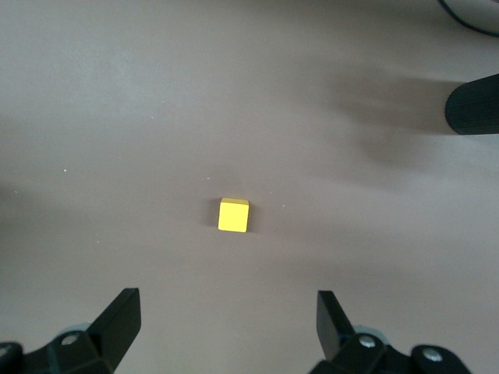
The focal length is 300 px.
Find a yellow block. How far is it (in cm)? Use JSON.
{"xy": [232, 220], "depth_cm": 52.9}
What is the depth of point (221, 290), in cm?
60.2
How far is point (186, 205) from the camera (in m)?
0.575
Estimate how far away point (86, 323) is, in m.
0.607
